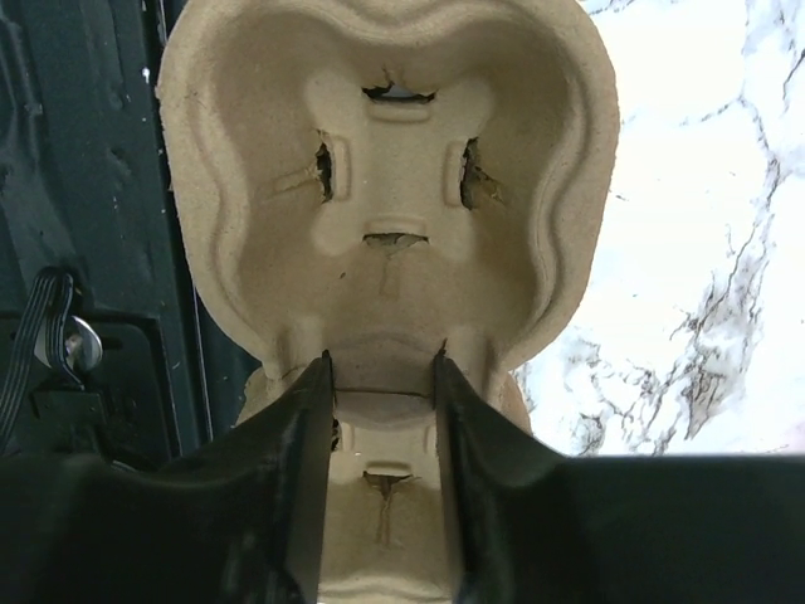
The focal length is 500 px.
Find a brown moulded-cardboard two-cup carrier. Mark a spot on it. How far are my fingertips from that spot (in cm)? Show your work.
Where the fingertips would meet: at (385, 370), depth ≈ 14.9 cm
Brown moulded-cardboard two-cup carrier: at (393, 166), depth ≈ 15.7 cm
Forward = object depth - fingertip depth = 15.7 - 14.9 = 0.8 cm
Right of the fingertips ≈ 0.2 cm
Down from the fingertips ≈ -6.3 cm
Straight-line distance = √(forward² + right² + down²) = √(0.8² + 0.2² + (-6.3)²) = 6.4 cm
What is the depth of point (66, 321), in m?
0.206
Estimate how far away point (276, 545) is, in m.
0.080
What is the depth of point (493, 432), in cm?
8.8
